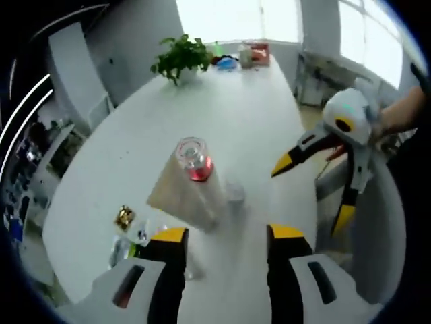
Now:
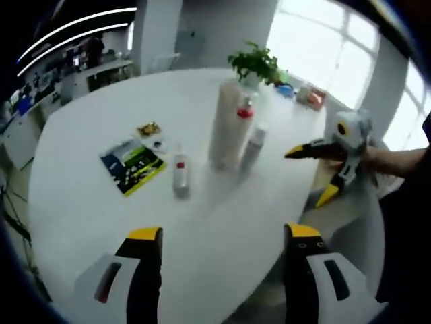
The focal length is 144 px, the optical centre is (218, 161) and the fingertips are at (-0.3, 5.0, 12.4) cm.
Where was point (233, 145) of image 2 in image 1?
[212, 201]
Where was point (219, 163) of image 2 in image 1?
[209, 223]
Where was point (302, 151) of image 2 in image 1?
[292, 162]
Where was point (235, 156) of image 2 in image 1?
[220, 206]
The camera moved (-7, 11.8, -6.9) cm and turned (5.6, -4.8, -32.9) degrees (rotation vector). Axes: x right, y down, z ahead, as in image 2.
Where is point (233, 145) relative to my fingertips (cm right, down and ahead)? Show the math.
In image 1: (212, 201)
Lens distortion: small
Corrected for the turn = (212, 201) rotated by (-5.6, 4.8, 32.9) degrees = (198, 209)
Parallax in y = 209 - 145 = 64 px
Pixels from centre = 209 - 161 = 48 px
Depth = (focal length * move down - pixels from centre * move ahead) / parallax = (144 * 11.8 - 48 * (-6.9)) / 64 = (1699.2 - (-331.2)) / 64 = 2030.4 / 64 = 31.7 cm
Right of the camera = (x - centre x) * depth / focal length = (233 - 218) * 31.7 / 144 = 3.3 cm
Down from the camera = (y - centre y) * depth / focal length = (145 - 161) * 31.7 / 144 = -3.5 cm
From the fingertips = (right, down, depth) - fingertips = (3.3, -3.5, 31.7) - (-0.3, 5.0, 12.4) = (3.6, -8.5, 19.3) cm
Between the fingers? no
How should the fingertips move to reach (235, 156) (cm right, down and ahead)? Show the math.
In image 1: (220, 206)
Lens distortion: small
Corrected for the turn = (220, 206) rotated by (-5.6, 4.8, 32.9) degrees = (202, 218)
Parallax in y = 218 - 156 = 62 px
Pixels from centre = 218 - 161 = 57 px
Depth = (focal length * move down - pixels from centre * move ahead) / parallax = (144 * 11.8 - 57 * (-6.9)) / 62 = (1699.2 - (-393.3)) / 62 = 2092.5 / 62 = 33.8 cm
Right of the camera = (x - centre x) * depth / focal length = (235 - 218) * 33.8 / 144 = 4.0 cm
Down from the camera = (y - centre y) * depth / focal length = (156 - 161) * 33.8 / 144 = -1.2 cm
From the fingertips = (right, down, depth) - fingertips = (4.0, -1.2, 33.8) - (-0.3, 5.0, 12.4) = (4.3, -6.2, 21.4) cm
Between the fingers? no
